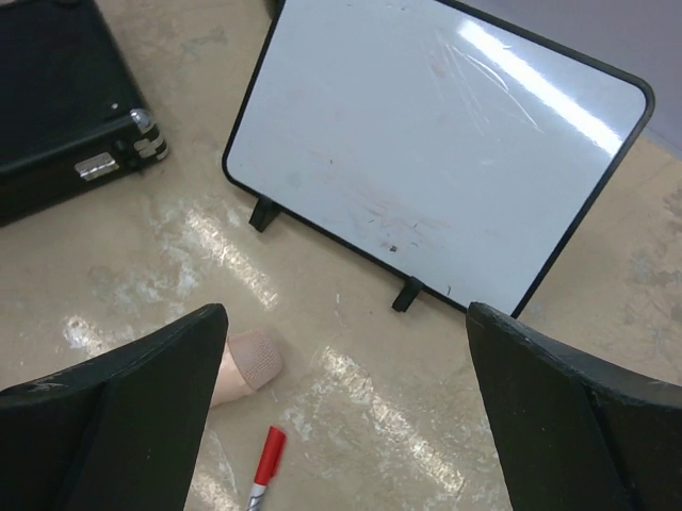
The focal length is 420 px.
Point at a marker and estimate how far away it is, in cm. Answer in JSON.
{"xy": [273, 447], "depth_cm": 32.3}
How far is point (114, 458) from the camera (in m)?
0.079
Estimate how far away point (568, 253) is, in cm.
40.6
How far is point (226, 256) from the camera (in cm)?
38.9
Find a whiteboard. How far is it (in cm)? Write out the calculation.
Position in the image: (445, 143)
Edge pixels: (257, 70), (587, 208)
Span in the image = √((587 - 257)² + (208 - 70)²) = 358 px
Actual span ≈ 29.4 cm
Distance = focal length × actual span / span in the image = 420 × 29.4 / 358 = 34.5 cm
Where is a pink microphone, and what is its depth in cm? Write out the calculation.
Position in the image: (252, 361)
Edge pixels: (230, 337), (250, 394)
Span in the image = √((250 - 230)² + (394 - 337)²) = 60 px
Actual span ≈ 4.6 cm
Distance = focal length × actual span / span in the image = 420 × 4.6 / 60 = 32.2 cm
